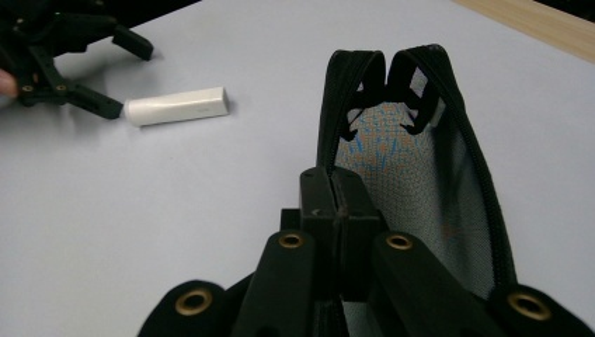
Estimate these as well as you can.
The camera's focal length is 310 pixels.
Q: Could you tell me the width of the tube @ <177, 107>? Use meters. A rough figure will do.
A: roughly 0.02m
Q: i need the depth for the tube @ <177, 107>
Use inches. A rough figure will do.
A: Close to 11in.
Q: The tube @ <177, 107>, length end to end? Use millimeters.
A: close to 93mm
